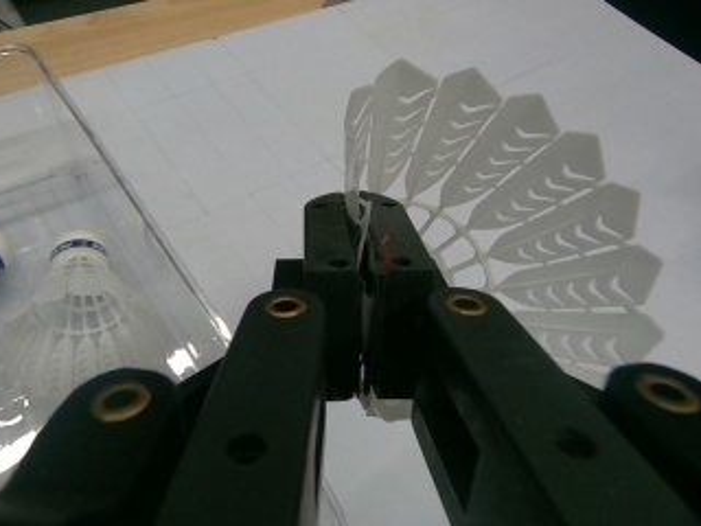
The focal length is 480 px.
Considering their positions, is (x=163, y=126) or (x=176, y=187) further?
(x=163, y=126)

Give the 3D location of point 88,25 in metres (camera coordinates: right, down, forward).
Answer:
(-0.215, -0.196, 0.377)

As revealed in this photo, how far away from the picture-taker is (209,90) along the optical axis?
0.332 meters

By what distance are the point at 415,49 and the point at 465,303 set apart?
38.1 centimetres

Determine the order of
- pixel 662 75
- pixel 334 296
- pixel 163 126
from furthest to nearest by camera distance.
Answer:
pixel 662 75 → pixel 163 126 → pixel 334 296

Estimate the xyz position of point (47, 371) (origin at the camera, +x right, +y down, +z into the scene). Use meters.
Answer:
(-0.130, 0.047, 0.196)

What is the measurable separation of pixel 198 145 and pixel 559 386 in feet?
0.934

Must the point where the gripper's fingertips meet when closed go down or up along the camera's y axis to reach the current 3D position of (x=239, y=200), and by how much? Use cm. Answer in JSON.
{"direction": "up", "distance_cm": 3.3}

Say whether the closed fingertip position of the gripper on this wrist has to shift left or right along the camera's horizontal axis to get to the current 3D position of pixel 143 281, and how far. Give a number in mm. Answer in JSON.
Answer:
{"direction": "left", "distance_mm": 107}

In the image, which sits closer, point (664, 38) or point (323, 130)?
point (323, 130)

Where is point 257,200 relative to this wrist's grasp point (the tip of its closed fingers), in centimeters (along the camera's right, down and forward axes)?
(-5.6, -3.3, 17.8)

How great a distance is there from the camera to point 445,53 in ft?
1.359

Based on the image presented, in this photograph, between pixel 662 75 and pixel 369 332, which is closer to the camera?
pixel 369 332

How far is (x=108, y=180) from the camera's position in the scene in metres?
0.272

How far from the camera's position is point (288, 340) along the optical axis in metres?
0.070

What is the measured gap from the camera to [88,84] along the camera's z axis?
12.33 inches

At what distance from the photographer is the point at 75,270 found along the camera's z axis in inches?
8.16

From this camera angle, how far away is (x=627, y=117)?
0.411 m

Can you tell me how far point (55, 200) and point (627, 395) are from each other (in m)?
0.286

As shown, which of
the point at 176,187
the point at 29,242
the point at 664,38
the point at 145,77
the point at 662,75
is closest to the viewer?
the point at 29,242

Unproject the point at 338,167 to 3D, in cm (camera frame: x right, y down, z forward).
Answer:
(-0.8, -6.3, 31.4)

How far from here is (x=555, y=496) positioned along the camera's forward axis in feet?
0.154

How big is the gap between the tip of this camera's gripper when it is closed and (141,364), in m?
0.146

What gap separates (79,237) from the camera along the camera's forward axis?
0.218 metres

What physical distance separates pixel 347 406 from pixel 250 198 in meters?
0.136

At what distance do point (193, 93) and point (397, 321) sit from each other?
299 mm

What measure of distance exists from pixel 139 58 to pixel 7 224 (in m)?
0.170
